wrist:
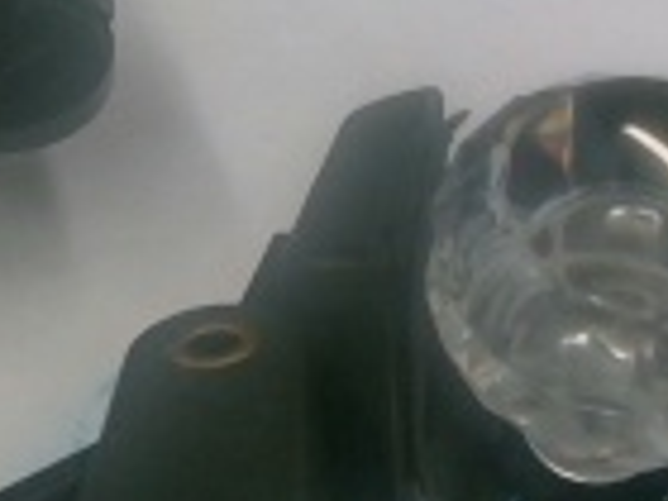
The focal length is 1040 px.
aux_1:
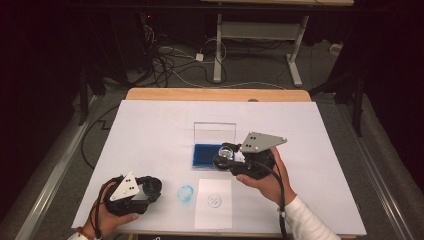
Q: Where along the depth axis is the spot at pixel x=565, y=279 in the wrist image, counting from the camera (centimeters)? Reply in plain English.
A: Somewhere near 8.2 cm.
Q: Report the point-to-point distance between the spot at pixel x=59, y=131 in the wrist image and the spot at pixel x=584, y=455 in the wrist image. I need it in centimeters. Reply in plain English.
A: About 24.3 cm, straight-line.
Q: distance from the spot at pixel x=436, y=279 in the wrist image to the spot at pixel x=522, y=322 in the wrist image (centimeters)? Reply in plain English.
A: I get 0.8 cm.
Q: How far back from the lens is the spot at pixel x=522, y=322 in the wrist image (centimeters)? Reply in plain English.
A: Roughly 8.2 cm from the viewpoint.
